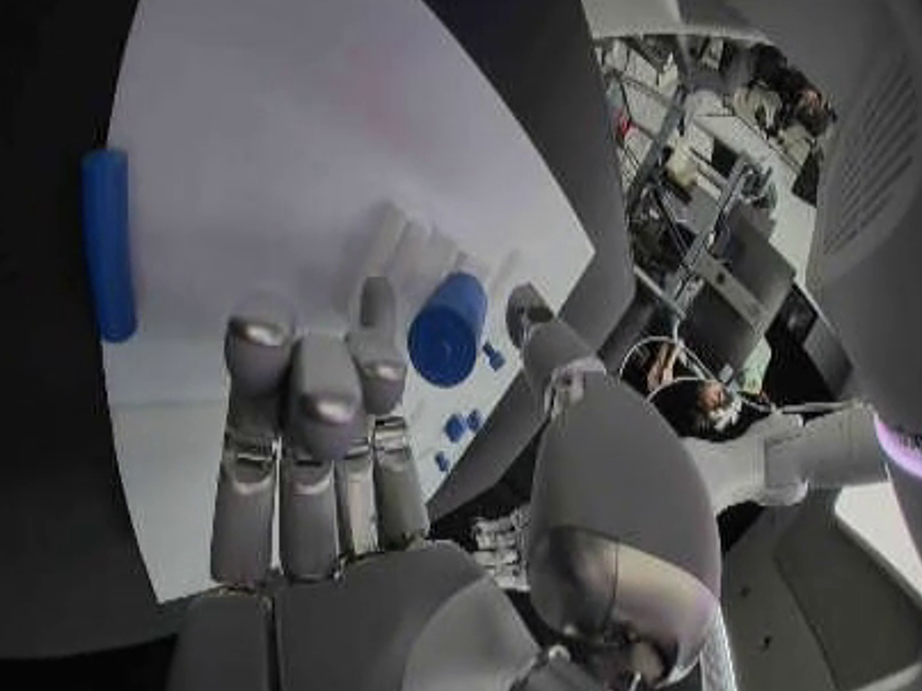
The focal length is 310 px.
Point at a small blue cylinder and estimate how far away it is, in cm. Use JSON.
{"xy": [444, 326], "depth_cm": 13.7}
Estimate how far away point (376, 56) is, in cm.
9.2
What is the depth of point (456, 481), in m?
0.504
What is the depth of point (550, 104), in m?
0.155
